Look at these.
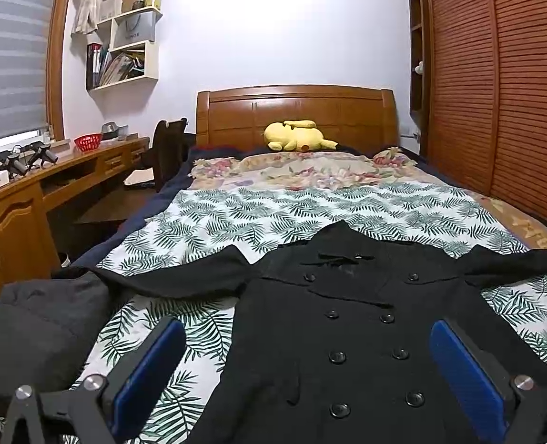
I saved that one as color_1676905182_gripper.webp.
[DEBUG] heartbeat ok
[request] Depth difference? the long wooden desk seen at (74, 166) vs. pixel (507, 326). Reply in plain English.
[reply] The long wooden desk seen at (74, 166) is more remote from the camera than pixel (507, 326) by 96.1 cm.
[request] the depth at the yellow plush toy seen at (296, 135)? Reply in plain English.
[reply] Seen from the camera, the yellow plush toy seen at (296, 135) lies at a depth of 182.1 cm.
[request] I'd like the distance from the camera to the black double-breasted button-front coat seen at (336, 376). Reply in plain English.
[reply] The black double-breasted button-front coat seen at (336, 376) lies at roughly 34.1 cm from the camera.
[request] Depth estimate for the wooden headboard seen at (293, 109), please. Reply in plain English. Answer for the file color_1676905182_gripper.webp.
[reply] The picture puts the wooden headboard seen at (293, 109) at a depth of 195.8 cm.
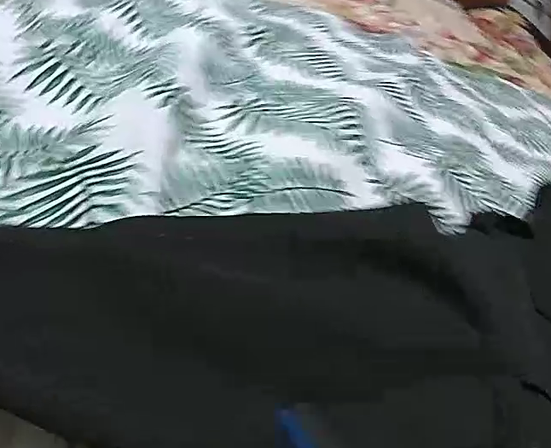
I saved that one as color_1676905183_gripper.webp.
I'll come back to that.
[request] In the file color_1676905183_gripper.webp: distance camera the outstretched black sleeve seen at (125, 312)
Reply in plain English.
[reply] Measured from the camera, the outstretched black sleeve seen at (125, 312) is 17.6 cm away.
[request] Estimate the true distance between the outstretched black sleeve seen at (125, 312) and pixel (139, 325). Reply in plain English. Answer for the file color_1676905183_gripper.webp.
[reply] The straight-line distance between the outstretched black sleeve seen at (125, 312) and pixel (139, 325) is 0.7 cm.
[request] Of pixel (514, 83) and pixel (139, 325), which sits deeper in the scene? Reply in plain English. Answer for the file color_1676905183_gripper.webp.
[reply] Given pixel (514, 83) and pixel (139, 325), the farther one from the lens is pixel (514, 83).
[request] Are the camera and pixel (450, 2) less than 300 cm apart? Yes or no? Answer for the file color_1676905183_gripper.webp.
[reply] Yes
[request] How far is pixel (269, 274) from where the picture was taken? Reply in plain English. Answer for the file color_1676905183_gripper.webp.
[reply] Pixel (269, 274) sits 22.0 cm from the camera.
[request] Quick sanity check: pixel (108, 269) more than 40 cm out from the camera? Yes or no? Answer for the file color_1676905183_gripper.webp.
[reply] No
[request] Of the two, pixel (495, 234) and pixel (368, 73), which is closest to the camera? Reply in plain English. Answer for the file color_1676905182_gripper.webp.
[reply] Out of pixel (495, 234) and pixel (368, 73), closest to the camera is pixel (495, 234).
